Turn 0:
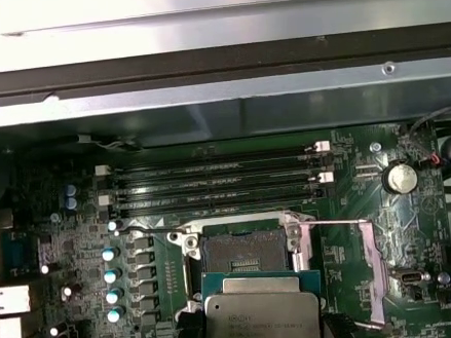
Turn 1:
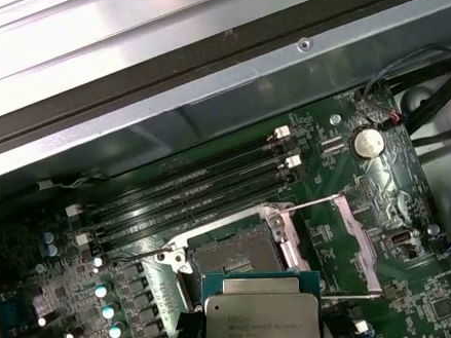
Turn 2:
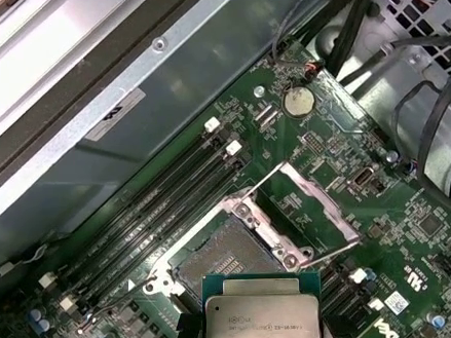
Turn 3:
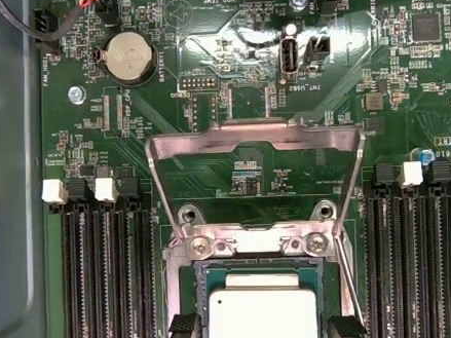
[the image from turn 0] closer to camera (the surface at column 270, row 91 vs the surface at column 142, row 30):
surface at column 270, row 91
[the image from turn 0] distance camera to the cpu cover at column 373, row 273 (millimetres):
273
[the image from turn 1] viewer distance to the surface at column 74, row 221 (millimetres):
274
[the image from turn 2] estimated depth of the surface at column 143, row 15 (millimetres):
132
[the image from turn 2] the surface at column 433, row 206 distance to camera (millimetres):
271
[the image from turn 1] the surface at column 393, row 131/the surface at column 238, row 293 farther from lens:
surface at column 393, row 131
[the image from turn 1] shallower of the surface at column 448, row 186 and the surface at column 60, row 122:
surface at column 60, row 122
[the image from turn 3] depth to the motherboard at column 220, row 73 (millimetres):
170
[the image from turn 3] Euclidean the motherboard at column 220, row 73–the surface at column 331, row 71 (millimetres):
46
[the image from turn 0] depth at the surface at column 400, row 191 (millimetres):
272
